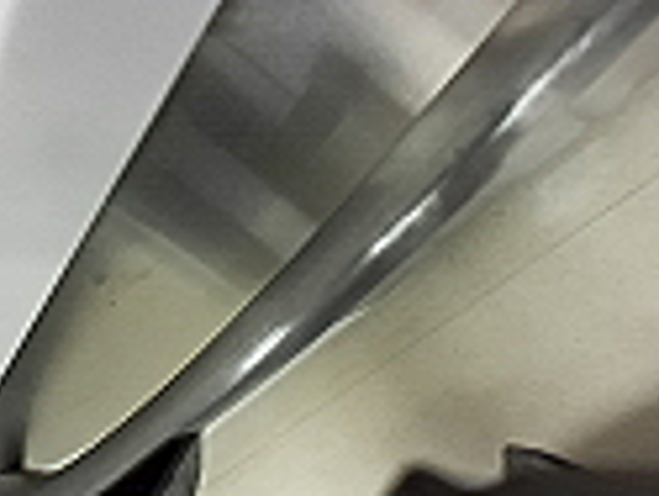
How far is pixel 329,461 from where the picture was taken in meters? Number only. 1.093
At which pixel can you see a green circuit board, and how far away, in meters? green circuit board not visible
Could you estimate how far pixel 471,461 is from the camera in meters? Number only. 0.921
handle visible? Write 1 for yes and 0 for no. 1
